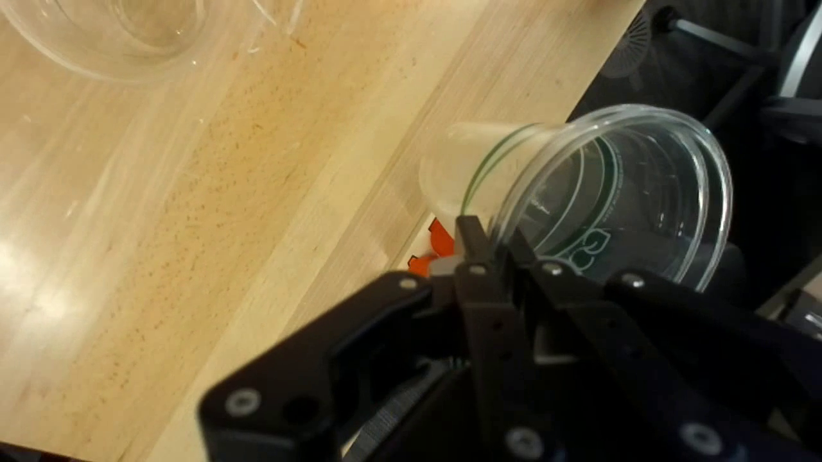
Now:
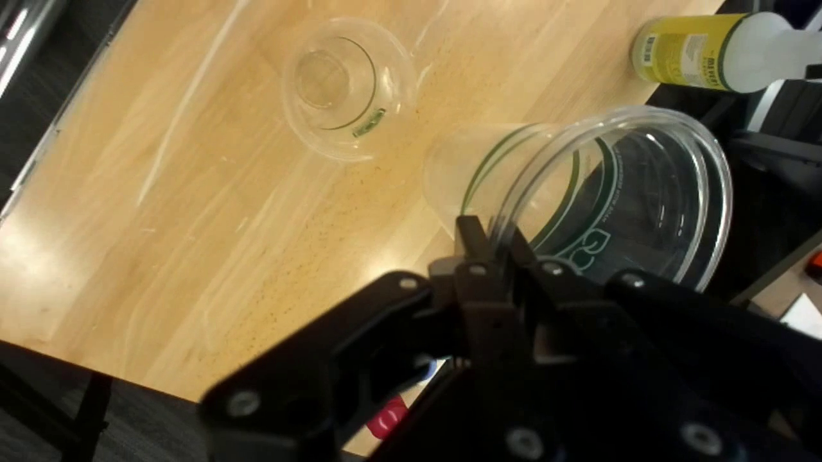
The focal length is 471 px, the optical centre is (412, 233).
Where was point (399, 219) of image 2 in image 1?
[298, 195]
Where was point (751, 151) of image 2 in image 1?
[788, 121]
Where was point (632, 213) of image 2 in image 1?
moved
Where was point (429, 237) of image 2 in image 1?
[346, 219]
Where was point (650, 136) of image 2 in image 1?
moved
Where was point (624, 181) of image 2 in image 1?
moved
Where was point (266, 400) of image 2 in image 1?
on the gripper
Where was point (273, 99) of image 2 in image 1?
[85, 34]
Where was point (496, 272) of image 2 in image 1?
on the gripper
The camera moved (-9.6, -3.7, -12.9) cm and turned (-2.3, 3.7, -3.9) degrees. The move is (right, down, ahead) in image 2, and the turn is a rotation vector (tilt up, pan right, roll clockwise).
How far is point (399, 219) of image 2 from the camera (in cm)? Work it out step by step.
Match in image 1: (298, 195)
Lens distortion: small
With the camera's turn undone = (298, 195) rotated by (2.3, -3.7, 3.9) degrees = (268, 166)
Shift in x = 268 - 399 = -131 px
Pixels from centre = 268 - 412 = -144 px
Depth = (focal length * move right - pixels from centre * move ahead) / shift = (471 * (-9.6) - (-144) * (-12.9)) / (-131) = (-4521.6 - 1857.6) / (-131) = -6379.2 / (-131) = 48.7 cm
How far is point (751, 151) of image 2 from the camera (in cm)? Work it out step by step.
Match in image 1: (788, 121)
Lens distortion: small
With the camera's turn undone = (788, 121) rotated by (2.3, -3.7, 3.9) degrees = (751, 131)
Shift in y = 131 - 151 = -20 px
Pixels from centre = 131 - 233 = -102 px
Depth = (focal length * move down - pixels from centre * move ahead) / shift = (471 * (-3.7) - (-102) * (-12.9)) / (-20) = (-1742.7 - 1315.8) / (-20) = -3058.5 / (-20) = 152.9 cm
